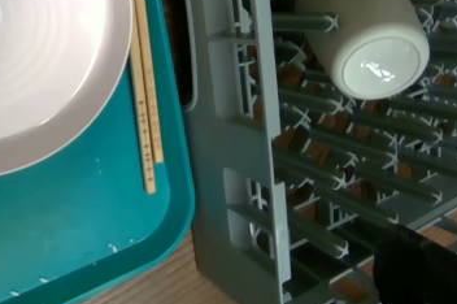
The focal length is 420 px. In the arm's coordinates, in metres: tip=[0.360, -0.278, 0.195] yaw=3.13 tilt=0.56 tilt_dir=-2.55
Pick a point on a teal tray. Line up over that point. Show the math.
Teal tray: at (72, 228)
Going straight down, the gripper lands at: (32, 101)
Offset right in the image ≈ 0.023 m
Offset up in the image ≈ -0.093 m
Image right, in the arm's axes = (cos(yaw), sin(yaw)) = (cos(3.13), sin(3.13)) = (-1.000, 0.012)
Image up, in the arm's axes = (-sin(yaw), cos(yaw)) = (-0.012, -1.000)
Move = offset right × image right + offset up × image up = 0.023 × (-1.000, 0.012) + (-0.093) × (-0.012, -1.000) = (-0.022, 0.093) m
Goal = tip + move = (0.360, -0.278) + (-0.022, 0.093) = (0.338, -0.185) m
Length of the move = √((-0.022)² + 0.093²) = 0.096 m
Lined up to begin with (within 0.02 m)? 0.096 ≥ 0.02, so no
